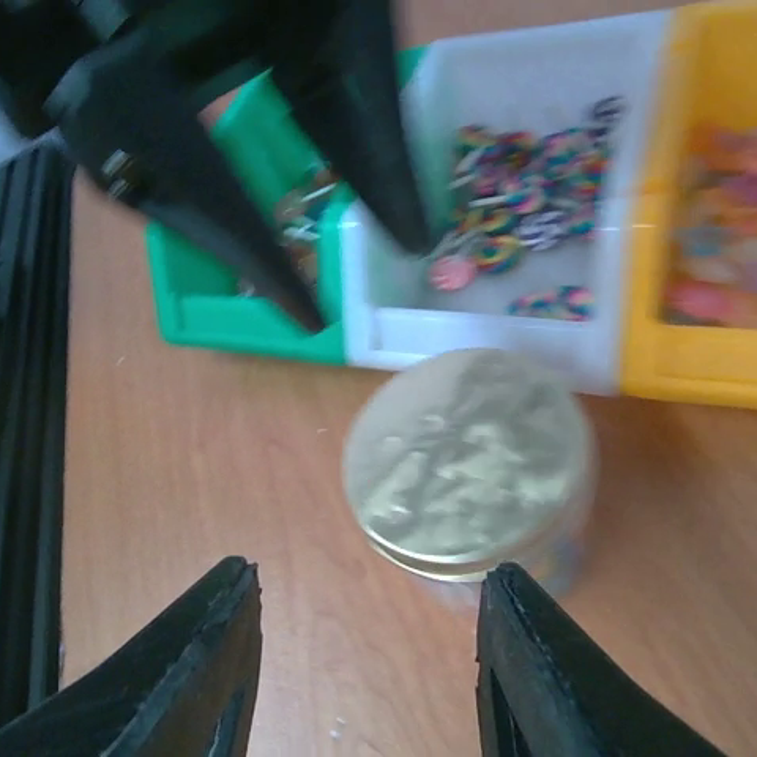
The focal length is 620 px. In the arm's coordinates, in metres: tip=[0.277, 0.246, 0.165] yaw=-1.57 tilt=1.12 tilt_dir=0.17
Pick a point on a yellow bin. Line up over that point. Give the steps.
Yellow bin: pixel (751, 63)
Spot straight below the gripper: (520, 731)
Gap right in the image ≈ 0.146 m
Gap up in the image ≈ 0.257 m
Image right, in the arm's axes = (cos(yaw), sin(yaw)) = (cos(-1.57), sin(-1.57)) = (0.001, -1.000)
Image up, in the arm's axes = (-sin(yaw), cos(yaw)) = (1.000, 0.001)
Move = gap right × image right + gap up × image up = 0.146 × (0.001, -1.000) + 0.257 × (1.000, 0.001) = (0.257, -0.146) m
Goal = tip + move = (0.277, 0.246) + (0.257, -0.146) = (0.534, 0.100) m
Distance to move = √(0.257² + (-0.146)²) = 0.296 m
Already lined up (within 0.02 m)? 0.296 ≥ 0.02, so no
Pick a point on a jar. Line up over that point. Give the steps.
Jar: pixel (470, 453)
Spot straight below the gripper: (520, 731)
Gap right in the image ≈ 0.003 m
Gap up in the image ≈ 0.073 m
Image right, in the arm's axes = (cos(yaw), sin(yaw)) = (cos(-1.57), sin(-1.57)) = (0.001, -1.000)
Image up, in the arm's axes = (-sin(yaw), cos(yaw)) = (1.000, 0.001)
Move = gap right × image right + gap up × image up = 0.003 × (0.001, -1.000) + 0.073 × (1.000, 0.001) = (0.073, -0.003) m
Goal = tip + move = (0.277, 0.246) + (0.073, -0.003) = (0.350, 0.243) m
Distance to move = √(0.073² + (-0.003)²) = 0.073 m
Already lined up (within 0.02 m)? 0.073 ≥ 0.02, so no
